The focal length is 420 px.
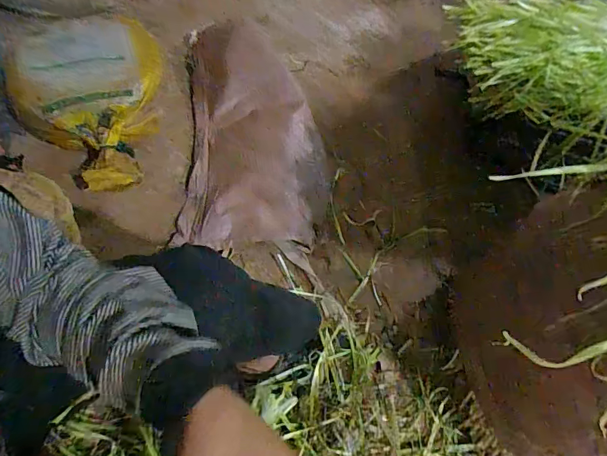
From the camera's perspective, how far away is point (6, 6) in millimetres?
1244

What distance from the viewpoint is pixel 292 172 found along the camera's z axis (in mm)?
1030

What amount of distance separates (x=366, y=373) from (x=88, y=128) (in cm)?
75.1

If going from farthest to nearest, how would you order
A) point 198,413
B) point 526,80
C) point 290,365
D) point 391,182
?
point 391,182
point 526,80
point 290,365
point 198,413

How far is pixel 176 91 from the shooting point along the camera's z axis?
111.7cm

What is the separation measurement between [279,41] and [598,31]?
0.871 m

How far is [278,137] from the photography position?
42.23 inches

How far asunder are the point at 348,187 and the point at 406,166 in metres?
0.158

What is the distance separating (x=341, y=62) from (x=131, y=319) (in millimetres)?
1284

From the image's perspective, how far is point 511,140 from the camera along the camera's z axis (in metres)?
0.938

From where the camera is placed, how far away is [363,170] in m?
1.069

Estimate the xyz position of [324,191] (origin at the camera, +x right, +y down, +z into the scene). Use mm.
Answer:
(52, -89, 1025)

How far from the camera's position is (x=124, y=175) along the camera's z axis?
0.862m

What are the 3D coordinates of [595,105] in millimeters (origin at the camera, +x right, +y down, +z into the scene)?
(605, -254, 875)

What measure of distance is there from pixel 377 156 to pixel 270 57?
1.567 ft

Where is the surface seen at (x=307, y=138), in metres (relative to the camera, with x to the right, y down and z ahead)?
(0.012, -0.232, 1.092)

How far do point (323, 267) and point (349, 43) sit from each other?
2.849 ft

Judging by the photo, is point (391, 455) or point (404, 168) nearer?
point (391, 455)

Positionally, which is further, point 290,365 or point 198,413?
point 290,365

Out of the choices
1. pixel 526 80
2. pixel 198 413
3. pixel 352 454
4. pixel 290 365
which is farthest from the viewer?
pixel 526 80

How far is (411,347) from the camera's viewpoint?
0.850 meters

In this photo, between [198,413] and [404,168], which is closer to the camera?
[198,413]

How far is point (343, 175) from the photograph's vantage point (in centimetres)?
106.1
